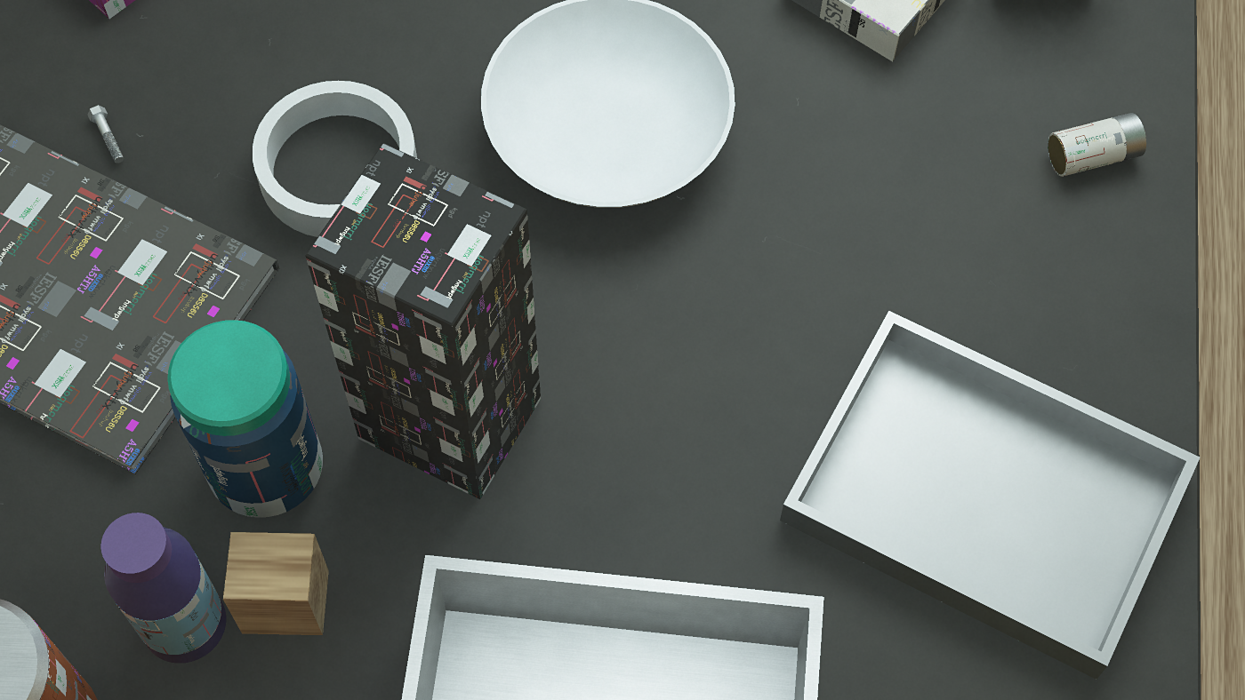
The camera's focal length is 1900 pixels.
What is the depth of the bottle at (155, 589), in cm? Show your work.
Real span ≈ 4.2 cm
Edge pixels: (121, 610), (200, 564)
Apparent span = √((200 - 121)² + (610 - 564)²) = 91 px
Depth = focal length · real span / apparent span = 1900 · 4.2 / 91 = 87.7 cm
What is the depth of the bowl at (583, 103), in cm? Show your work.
Real span ≈ 14.6 cm
Edge pixels: (481, 103), (734, 103)
Apparent span = 734 - 481 = 253 px
Depth = focal length · real span / apparent span = 1900 · 14.6 / 253 = 109.6 cm
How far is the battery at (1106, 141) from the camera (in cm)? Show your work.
Real span ≈ 5.5 cm
Edge pixels: (1050, 156), (1144, 132)
Apparent span = √((1144 - 1050)² + (156 - 132)²) = 97 px
Depth = focal length · real span / apparent span = 1900 · 5.5 / 97 = 107.7 cm
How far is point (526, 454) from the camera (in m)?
1.027
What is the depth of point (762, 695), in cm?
96.5
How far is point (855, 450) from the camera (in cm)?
102.6
